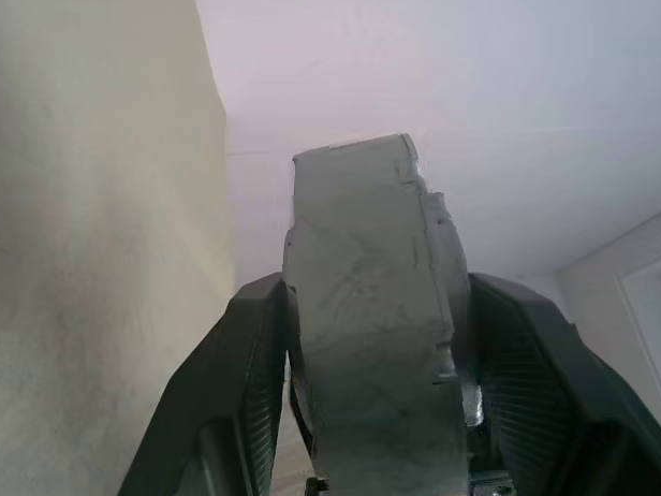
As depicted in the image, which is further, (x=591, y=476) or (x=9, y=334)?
(x=9, y=334)

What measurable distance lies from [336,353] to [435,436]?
2.3 centimetres

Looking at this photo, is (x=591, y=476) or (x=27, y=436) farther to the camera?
(x=27, y=436)

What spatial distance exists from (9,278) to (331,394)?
0.114 meters

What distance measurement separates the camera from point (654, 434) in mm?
59

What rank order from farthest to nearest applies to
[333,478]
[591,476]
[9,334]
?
[9,334] > [333,478] > [591,476]

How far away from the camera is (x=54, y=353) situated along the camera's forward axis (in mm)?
145

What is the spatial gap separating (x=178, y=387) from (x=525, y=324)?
0.185ft

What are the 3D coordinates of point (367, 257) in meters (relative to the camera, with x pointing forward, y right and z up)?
(0.086, 0.007, -0.002)

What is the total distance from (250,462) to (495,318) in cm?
4.9

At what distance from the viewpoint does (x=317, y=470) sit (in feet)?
0.269

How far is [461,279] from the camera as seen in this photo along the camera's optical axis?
86 millimetres

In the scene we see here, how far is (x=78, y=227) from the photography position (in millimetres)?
179

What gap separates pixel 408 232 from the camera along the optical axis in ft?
0.290

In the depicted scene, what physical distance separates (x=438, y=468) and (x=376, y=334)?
0.029 meters

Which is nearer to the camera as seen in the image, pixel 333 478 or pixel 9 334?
pixel 333 478

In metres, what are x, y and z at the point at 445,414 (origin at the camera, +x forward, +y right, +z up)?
(0.075, 0.020, -0.030)

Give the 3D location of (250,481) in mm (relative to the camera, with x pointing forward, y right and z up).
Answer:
(65, -12, -36)

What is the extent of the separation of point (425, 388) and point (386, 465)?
0.017 m

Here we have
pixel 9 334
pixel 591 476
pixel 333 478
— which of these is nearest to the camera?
pixel 591 476

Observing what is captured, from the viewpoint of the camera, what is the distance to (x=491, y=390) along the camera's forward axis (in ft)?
0.261

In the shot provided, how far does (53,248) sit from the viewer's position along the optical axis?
0.516ft

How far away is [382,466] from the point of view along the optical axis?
7.8 centimetres
